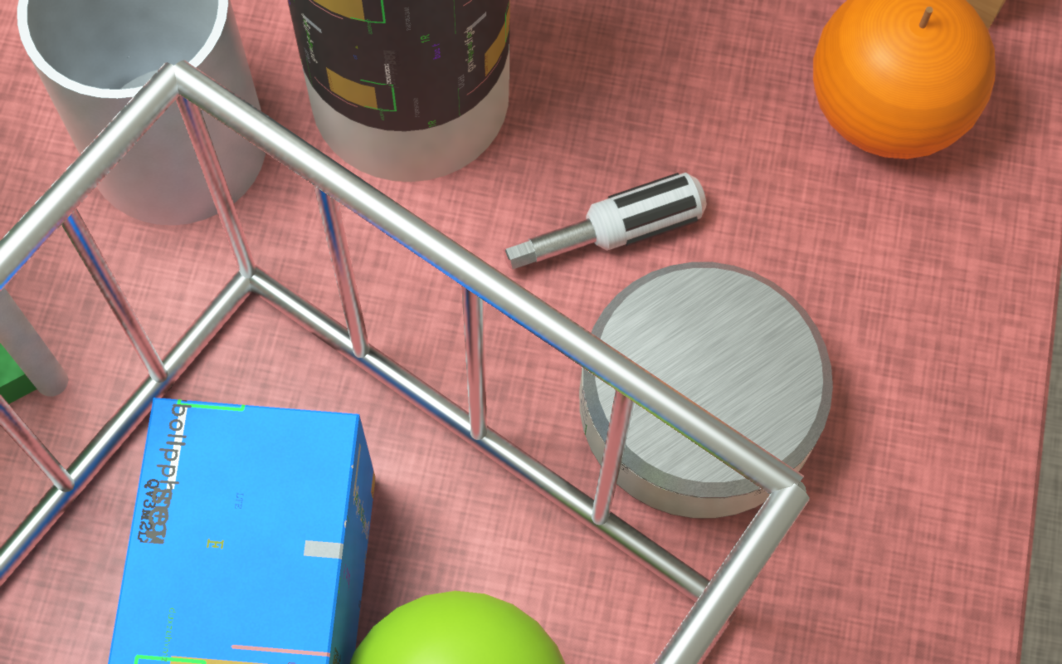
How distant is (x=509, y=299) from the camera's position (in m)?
0.438

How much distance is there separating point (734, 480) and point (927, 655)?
0.092m

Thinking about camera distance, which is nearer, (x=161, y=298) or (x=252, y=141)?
(x=252, y=141)

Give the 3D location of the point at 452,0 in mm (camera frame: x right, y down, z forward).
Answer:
(-24, -103, 515)

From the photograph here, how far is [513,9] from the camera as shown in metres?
0.648

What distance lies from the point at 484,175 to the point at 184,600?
209 millimetres

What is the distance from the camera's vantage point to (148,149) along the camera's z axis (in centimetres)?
55.7

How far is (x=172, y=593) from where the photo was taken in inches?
19.32

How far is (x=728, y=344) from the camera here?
22.09 inches

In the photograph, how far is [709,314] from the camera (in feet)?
1.853

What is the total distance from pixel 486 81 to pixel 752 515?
0.178 meters

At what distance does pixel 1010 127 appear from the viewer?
0.633m

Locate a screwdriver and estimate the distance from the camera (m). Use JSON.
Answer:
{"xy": [620, 220], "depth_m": 0.596}

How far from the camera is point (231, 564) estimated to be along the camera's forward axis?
494mm

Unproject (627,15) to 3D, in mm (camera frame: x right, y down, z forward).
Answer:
(38, -124, 648)

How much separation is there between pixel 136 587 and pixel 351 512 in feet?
0.223

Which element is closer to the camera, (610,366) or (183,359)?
(610,366)

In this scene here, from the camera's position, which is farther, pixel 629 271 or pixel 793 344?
pixel 629 271
